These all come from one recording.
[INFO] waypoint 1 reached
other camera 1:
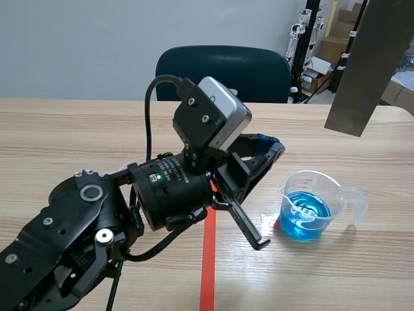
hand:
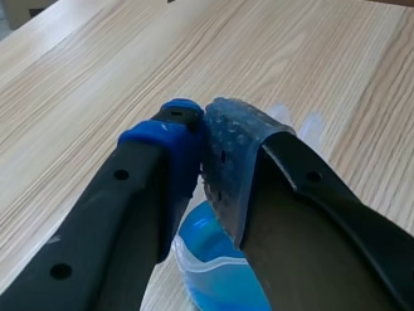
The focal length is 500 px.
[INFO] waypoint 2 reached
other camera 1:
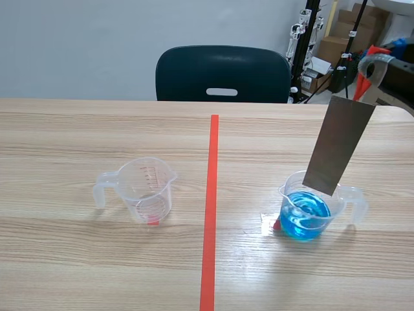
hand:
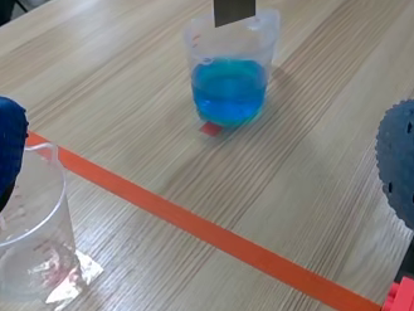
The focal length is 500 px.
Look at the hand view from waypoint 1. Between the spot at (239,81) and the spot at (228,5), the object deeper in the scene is the spot at (228,5).
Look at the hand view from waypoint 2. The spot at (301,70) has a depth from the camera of 59 centimeters.
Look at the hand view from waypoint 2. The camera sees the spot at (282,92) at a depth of 56 centimeters.
